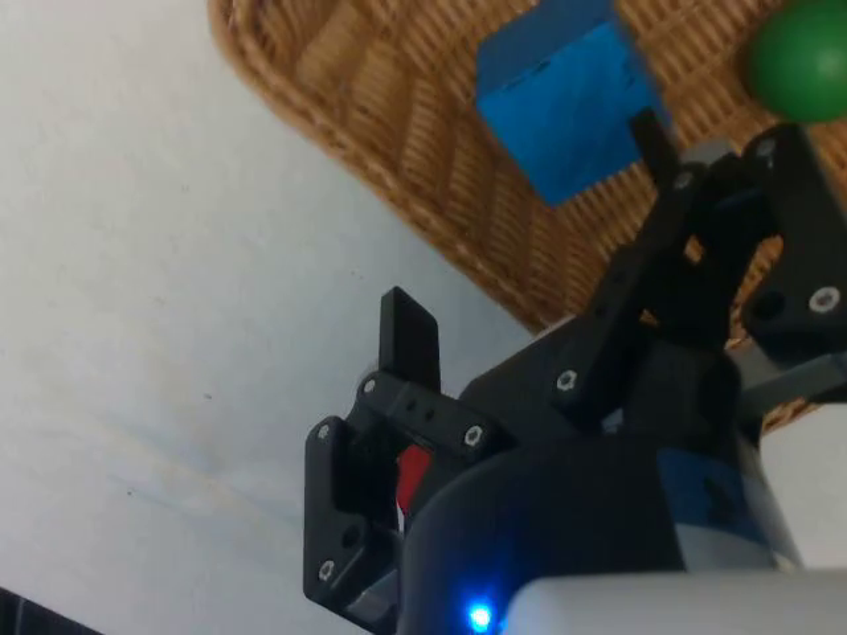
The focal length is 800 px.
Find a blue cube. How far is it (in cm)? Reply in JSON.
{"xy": [563, 78], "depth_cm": 26.1}
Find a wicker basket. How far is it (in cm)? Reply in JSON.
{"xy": [372, 76], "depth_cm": 30.0}
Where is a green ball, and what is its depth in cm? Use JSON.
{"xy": [798, 52], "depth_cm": 27.5}
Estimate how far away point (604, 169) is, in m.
0.28
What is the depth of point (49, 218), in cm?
38.7
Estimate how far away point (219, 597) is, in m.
0.60
